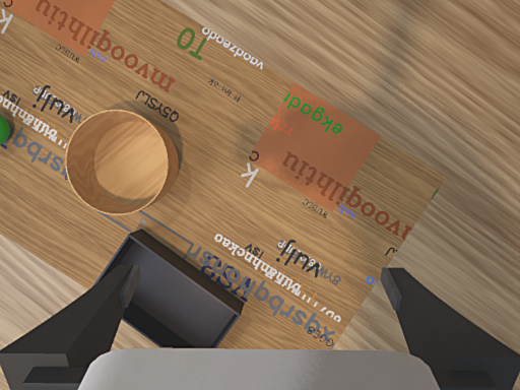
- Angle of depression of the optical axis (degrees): 85
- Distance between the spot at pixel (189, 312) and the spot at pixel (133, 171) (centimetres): 17
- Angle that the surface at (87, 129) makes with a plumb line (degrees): 4
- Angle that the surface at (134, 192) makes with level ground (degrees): 0
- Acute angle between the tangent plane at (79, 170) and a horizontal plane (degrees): 86
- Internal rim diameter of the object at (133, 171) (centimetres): 10
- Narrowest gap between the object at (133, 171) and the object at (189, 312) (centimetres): 2
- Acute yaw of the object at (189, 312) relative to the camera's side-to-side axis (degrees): 36
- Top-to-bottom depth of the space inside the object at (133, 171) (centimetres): 5
